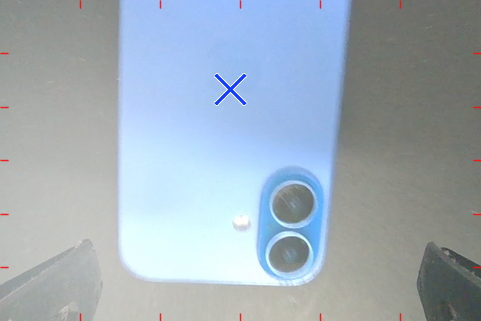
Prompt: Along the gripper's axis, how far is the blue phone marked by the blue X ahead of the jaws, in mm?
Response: 31

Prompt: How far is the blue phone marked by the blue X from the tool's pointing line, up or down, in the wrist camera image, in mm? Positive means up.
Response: 40

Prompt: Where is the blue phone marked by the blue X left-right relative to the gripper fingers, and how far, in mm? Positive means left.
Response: 9

